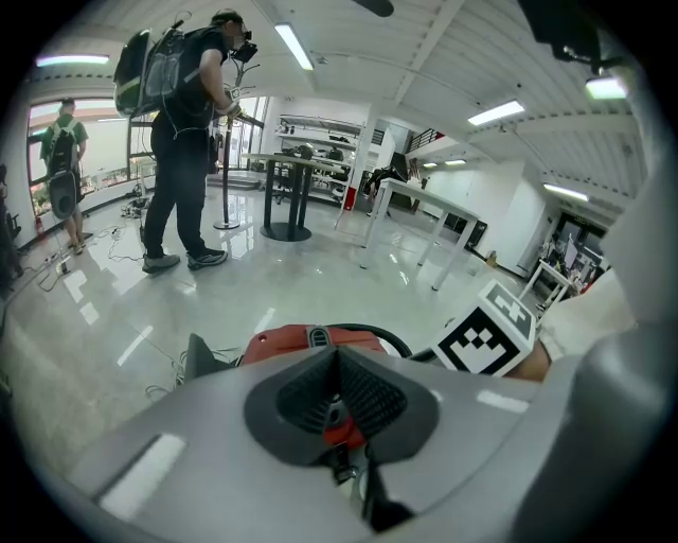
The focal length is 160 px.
Prompt: Please tell me the depth of pixel (320,323) as seen from the camera. Use a full sentence.
Response: Pixel (320,323) sits 796 mm from the camera.

Prompt: Guess how far pixel (468,257) is from the lens. Use a full sentence.
Response: The camera sees pixel (468,257) at a depth of 2949 mm.

Prompt: Is pixel (326,290) further back in the scene than pixel (242,227)?
Response: nope

